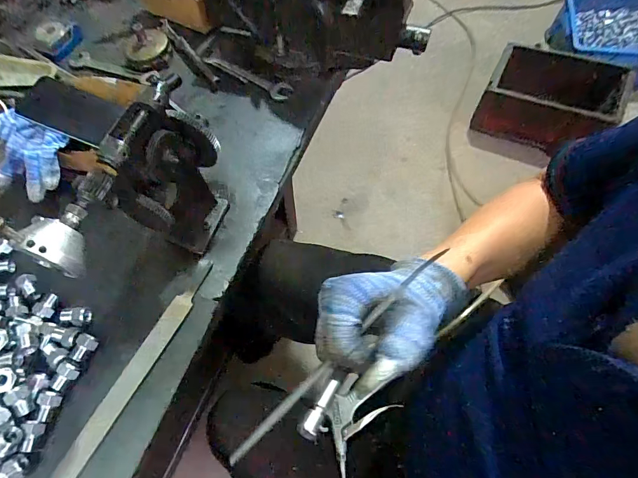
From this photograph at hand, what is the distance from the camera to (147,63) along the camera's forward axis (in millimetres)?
602

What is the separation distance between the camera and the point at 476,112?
4.223 ft

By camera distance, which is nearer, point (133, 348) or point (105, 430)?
point (105, 430)

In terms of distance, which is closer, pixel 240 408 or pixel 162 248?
pixel 162 248

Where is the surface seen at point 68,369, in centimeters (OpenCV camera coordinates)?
(-26.2, 13.6, 36.0)

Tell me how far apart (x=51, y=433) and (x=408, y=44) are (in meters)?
0.653

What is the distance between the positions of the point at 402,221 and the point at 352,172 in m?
0.239

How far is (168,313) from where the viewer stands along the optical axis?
408mm

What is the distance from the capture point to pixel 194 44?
0.663 metres

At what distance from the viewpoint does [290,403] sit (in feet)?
0.895

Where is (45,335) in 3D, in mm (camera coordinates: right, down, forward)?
(-302, 106, 378)

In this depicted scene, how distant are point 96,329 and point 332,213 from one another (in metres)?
0.865

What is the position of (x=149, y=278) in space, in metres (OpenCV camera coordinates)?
(-0.206, 0.047, 0.433)

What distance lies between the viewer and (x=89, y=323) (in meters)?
0.396

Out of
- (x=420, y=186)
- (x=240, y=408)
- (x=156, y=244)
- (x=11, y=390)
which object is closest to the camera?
(x=11, y=390)

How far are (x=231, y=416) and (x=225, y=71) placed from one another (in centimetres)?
54.1

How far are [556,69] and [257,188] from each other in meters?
1.229

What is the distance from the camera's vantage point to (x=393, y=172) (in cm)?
127.0

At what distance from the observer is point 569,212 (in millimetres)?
319

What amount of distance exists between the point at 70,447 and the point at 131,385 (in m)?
0.078

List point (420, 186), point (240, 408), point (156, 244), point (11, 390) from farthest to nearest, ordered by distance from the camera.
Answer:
point (420, 186) → point (240, 408) → point (156, 244) → point (11, 390)

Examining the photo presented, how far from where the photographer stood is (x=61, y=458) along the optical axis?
1.103ft

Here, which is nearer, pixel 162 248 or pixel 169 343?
pixel 169 343
